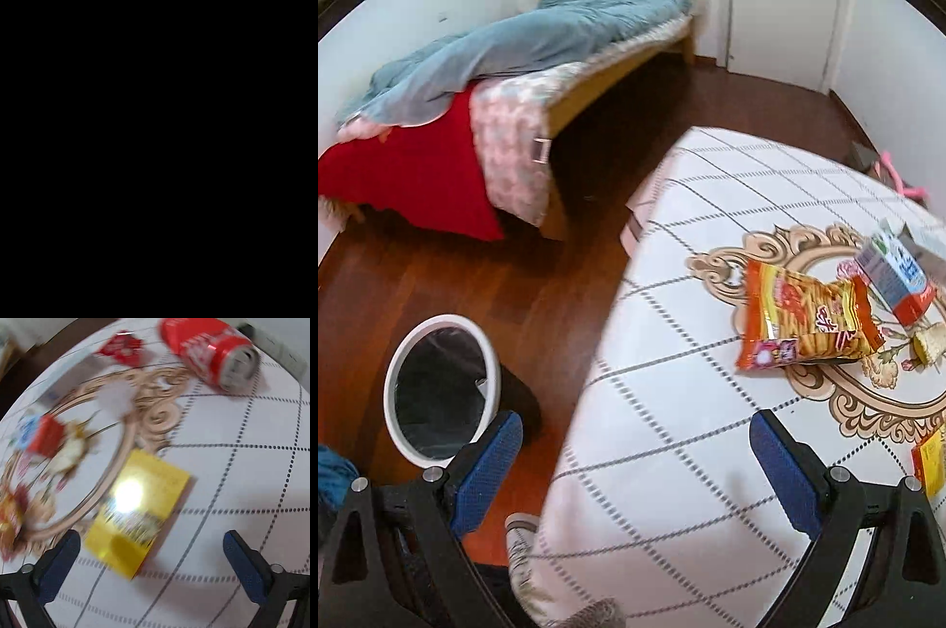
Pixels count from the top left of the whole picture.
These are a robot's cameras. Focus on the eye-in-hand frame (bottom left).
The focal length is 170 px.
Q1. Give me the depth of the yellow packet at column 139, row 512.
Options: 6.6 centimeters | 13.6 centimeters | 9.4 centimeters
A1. 13.6 centimeters

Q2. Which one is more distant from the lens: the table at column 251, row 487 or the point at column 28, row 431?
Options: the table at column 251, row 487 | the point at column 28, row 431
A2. the point at column 28, row 431

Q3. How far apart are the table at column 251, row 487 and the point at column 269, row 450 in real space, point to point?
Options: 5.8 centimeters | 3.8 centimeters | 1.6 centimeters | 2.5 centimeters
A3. 3.8 centimeters

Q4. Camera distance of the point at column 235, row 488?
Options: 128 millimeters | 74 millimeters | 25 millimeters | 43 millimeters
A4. 128 millimeters

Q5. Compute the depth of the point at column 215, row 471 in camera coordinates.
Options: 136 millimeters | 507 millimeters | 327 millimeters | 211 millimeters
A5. 136 millimeters

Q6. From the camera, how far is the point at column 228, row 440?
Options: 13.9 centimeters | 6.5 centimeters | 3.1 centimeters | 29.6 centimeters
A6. 13.9 centimeters

